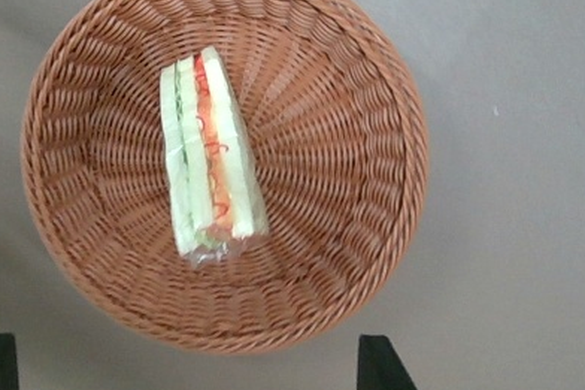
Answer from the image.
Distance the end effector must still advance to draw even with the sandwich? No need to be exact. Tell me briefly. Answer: 21 cm or so.
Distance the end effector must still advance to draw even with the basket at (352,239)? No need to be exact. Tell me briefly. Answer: 28 cm or so.
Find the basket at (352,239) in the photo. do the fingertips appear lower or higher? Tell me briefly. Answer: The fingertips are lower in the photo.
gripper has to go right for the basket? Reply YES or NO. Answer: YES.
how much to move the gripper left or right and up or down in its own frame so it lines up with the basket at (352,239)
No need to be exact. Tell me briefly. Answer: It's 11 cm to the right and 6 cm down.
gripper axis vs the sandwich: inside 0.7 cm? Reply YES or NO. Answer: NO.
